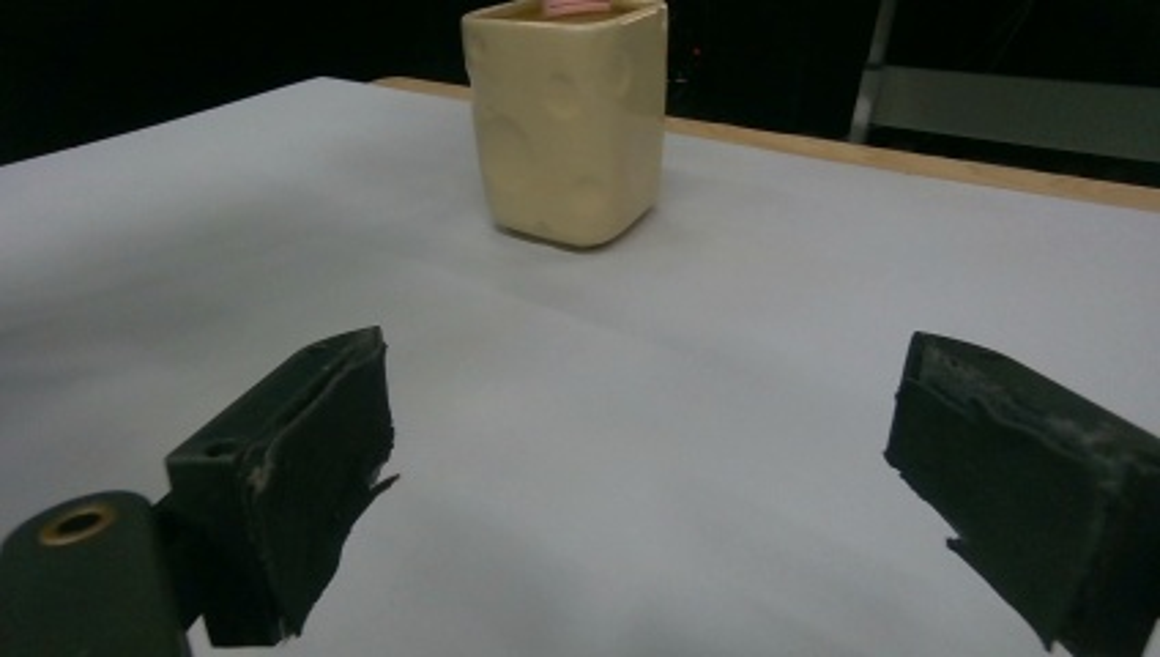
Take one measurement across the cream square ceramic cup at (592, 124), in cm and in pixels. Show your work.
True span ≈ 9.9 cm
Edge pixels: (474, 124), (663, 124)
Span in pixels = 663 - 474 = 189 px
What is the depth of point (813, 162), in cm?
40.7
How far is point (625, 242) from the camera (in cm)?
32.4
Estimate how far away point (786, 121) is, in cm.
166.8
